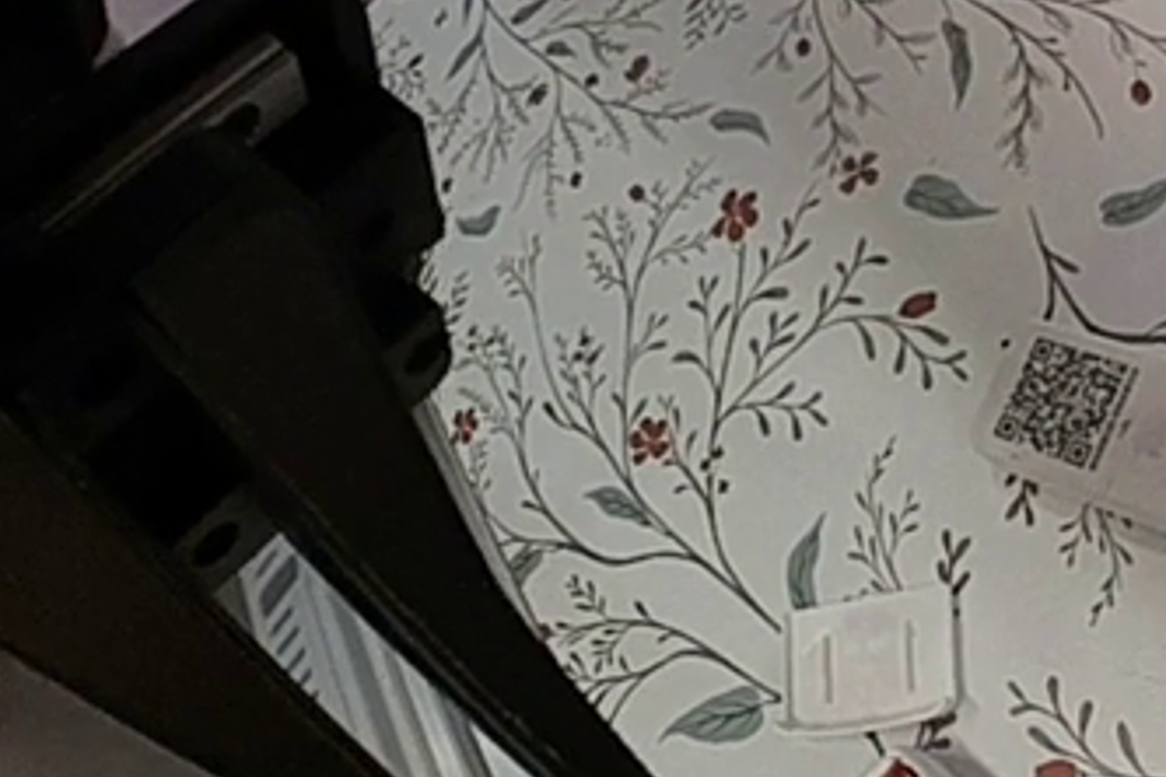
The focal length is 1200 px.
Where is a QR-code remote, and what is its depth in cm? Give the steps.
Pixel: (1069, 393)
Edge pixels: (1044, 454), (1087, 350)
Size in the image = sqrt((1087 - 1044)**2 + (454 - 350)**2) = 113 px
True size ~ 2.6 cm
Depth = focal length * true size / size in the image = 1200 * 2.6 / 113 = 27.6 cm
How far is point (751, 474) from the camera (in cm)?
33.6
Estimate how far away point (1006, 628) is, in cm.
26.8
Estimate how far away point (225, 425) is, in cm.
10.4
